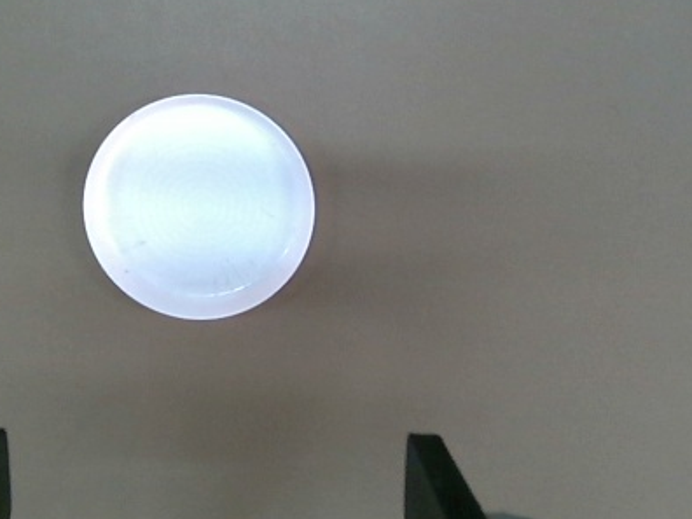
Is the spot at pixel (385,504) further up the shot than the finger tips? No.
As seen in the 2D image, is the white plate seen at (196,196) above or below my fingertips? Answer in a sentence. In the 2D image, the white plate seen at (196,196) is above the fingertips.
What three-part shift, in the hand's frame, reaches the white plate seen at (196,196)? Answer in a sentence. You'd move 1.4 inches to the left, 0.8 inches up and 15.6 inches forward.
